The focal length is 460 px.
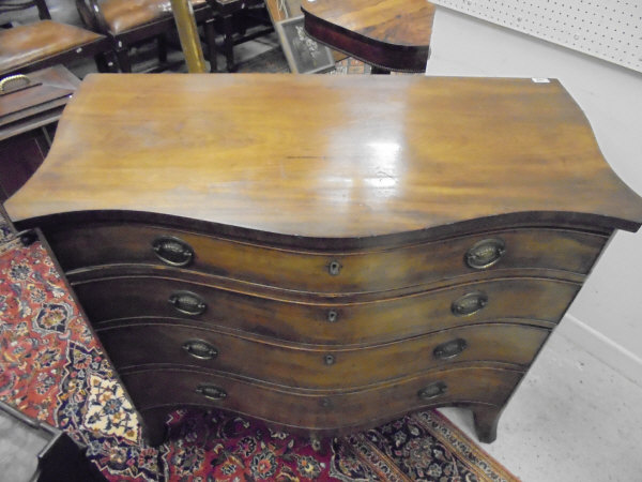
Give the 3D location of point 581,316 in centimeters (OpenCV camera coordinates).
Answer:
(106, 31, 188)

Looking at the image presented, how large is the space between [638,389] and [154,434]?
1810mm

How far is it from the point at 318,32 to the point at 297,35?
1.17 meters

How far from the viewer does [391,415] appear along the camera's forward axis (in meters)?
1.41

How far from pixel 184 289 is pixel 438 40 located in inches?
51.1

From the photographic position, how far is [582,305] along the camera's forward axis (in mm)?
1850

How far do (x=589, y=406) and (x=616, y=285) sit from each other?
469mm

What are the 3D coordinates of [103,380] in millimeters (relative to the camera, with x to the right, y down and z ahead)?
(-832, 533, 1769)

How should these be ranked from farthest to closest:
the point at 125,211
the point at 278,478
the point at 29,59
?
the point at 29,59 → the point at 278,478 → the point at 125,211

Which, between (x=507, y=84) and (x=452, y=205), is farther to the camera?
(x=507, y=84)

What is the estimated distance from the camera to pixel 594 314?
1.83 metres

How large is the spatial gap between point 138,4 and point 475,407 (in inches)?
110

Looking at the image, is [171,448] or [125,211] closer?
[125,211]

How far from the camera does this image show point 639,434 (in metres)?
1.68

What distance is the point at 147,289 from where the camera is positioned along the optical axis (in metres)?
1.07

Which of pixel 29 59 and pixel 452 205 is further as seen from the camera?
pixel 29 59

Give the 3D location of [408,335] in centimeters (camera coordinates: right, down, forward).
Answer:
(22, 23, 114)

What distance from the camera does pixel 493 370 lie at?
1.33 m

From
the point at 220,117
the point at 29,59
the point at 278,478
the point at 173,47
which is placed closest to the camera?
the point at 220,117

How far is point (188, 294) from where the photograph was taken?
107 centimetres

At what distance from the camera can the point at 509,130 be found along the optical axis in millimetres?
1101

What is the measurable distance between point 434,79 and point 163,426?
1.38 m

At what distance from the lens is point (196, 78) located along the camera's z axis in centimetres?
124
